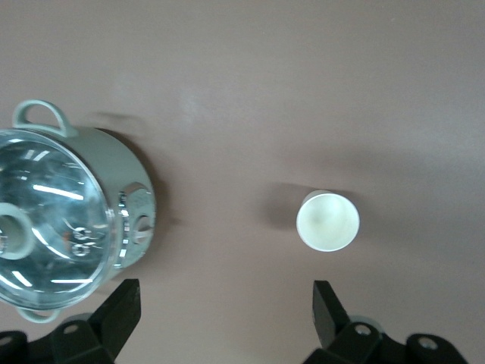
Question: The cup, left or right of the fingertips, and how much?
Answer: 126 millimetres to the right

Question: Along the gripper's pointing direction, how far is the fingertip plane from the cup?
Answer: approximately 224 millimetres

